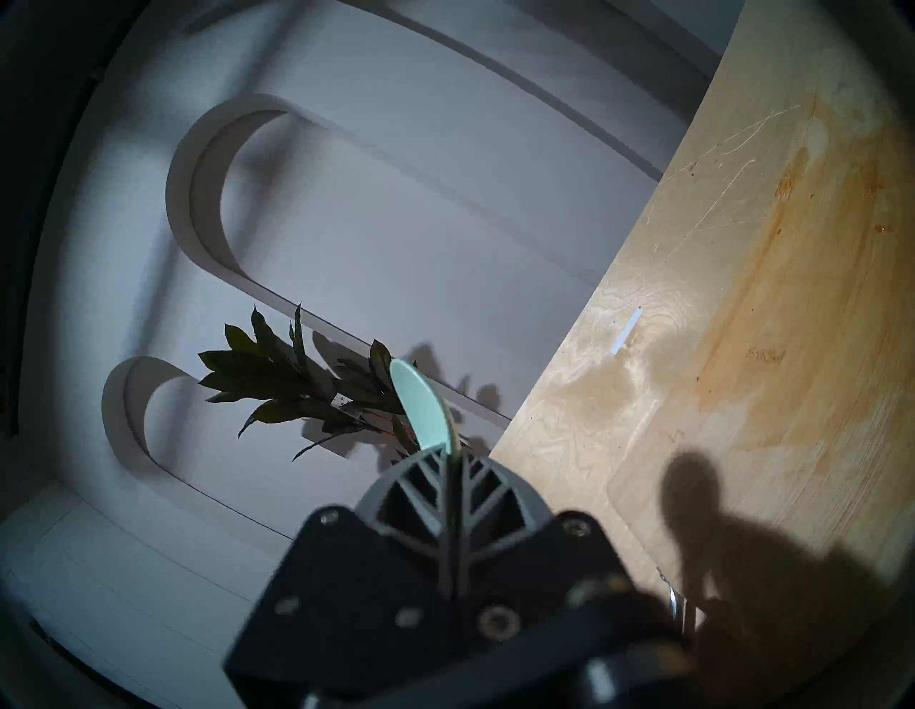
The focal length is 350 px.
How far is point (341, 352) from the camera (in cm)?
150.0
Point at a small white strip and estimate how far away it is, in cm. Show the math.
Pixel: (621, 341)
Edges: (612, 354), (640, 308)
Apparent size = √((640 − 612)² + (354 − 308)²) = 54 px
True size ≈ 4.6 cm
Distance from the camera = focal length × true size / apparent size = 350 × 4.6 / 54 = 29.8 cm
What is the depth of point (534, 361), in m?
1.738
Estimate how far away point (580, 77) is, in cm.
142.7
